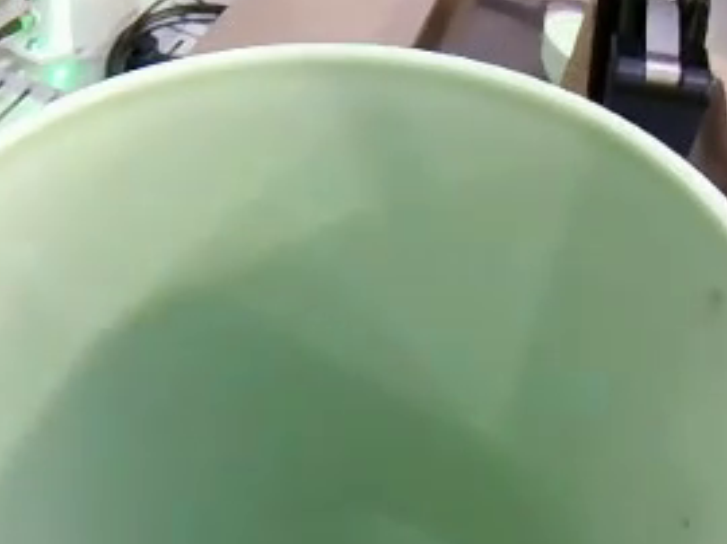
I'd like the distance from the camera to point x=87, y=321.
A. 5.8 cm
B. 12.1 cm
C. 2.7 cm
B. 12.1 cm
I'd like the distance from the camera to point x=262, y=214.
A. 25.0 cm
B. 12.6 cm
B. 12.6 cm
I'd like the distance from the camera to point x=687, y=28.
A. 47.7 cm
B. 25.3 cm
B. 25.3 cm
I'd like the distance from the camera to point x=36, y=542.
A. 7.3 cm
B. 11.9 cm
B. 11.9 cm
